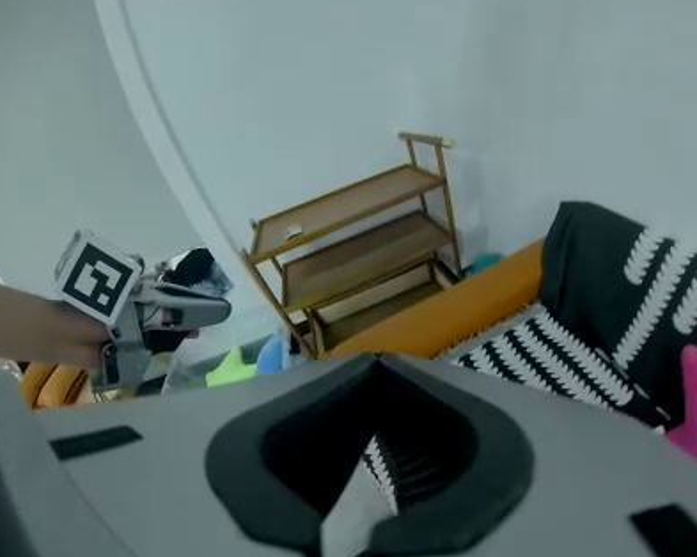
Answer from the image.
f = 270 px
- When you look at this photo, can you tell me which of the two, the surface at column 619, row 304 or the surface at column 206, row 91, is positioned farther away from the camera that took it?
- The surface at column 206, row 91.
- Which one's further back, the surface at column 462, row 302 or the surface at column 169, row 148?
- The surface at column 169, row 148.
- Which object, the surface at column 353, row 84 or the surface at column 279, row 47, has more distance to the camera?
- The surface at column 353, row 84.
